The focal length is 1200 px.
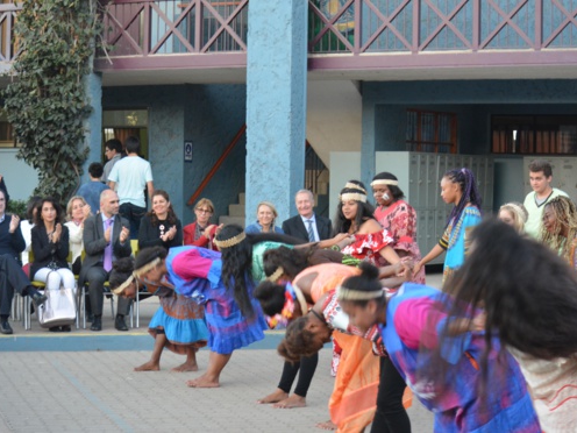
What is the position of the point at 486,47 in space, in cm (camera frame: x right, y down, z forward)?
(270, -231, 1632)

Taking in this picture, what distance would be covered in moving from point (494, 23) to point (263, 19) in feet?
10.6

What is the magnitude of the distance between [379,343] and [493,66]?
10728mm

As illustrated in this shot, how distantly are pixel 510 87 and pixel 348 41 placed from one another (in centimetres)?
271

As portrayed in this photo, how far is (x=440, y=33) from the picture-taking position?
16.6 m

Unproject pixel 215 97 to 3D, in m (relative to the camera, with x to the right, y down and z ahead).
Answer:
(-1.29, -2.11, 21.28)

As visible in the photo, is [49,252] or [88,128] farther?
[88,128]

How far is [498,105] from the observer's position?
20544mm

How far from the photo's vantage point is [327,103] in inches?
769

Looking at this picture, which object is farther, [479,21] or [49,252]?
[479,21]

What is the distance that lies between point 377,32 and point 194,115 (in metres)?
5.04

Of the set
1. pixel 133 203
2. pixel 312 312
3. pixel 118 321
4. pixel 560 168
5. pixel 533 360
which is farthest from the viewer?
pixel 560 168

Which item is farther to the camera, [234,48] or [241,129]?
[241,129]

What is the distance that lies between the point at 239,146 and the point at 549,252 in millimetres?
17359

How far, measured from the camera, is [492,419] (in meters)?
4.97

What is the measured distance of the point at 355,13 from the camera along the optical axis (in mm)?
17101

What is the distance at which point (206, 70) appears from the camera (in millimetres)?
18247

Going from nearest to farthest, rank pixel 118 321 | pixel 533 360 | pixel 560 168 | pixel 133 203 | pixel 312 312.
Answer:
pixel 533 360 < pixel 312 312 < pixel 118 321 < pixel 133 203 < pixel 560 168

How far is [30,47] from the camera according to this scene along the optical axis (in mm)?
18398

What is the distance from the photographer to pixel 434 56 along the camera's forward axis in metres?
16.4

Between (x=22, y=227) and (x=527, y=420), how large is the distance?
990 cm

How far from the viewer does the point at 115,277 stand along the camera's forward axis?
11368mm

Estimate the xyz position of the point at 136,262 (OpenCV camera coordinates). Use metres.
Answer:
(-1.22, 0.37, 9.64)
